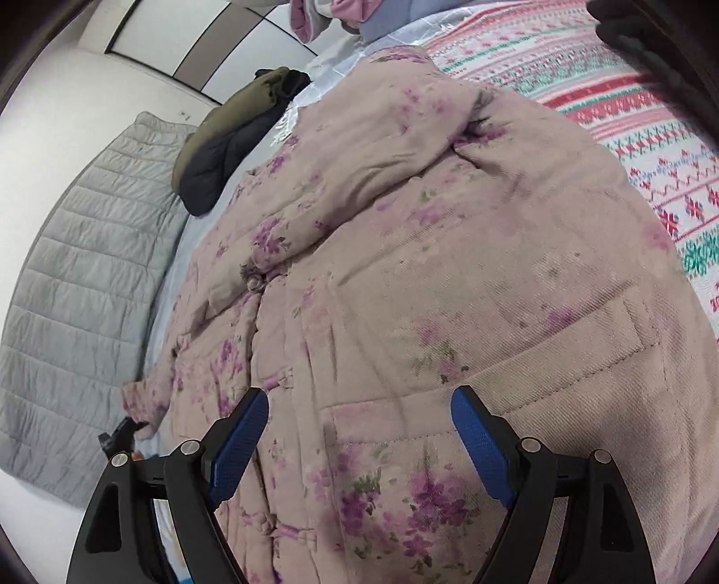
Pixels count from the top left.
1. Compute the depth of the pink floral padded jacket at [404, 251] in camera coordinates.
about 140 millimeters
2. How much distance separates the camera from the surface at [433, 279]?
about 124 millimeters
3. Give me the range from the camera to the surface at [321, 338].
about 164 millimeters
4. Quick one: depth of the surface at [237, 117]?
about 561 millimeters
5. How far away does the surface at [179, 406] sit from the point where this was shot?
about 295 millimeters
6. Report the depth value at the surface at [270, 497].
about 156 millimeters
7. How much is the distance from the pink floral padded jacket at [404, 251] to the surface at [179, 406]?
about 341 millimeters
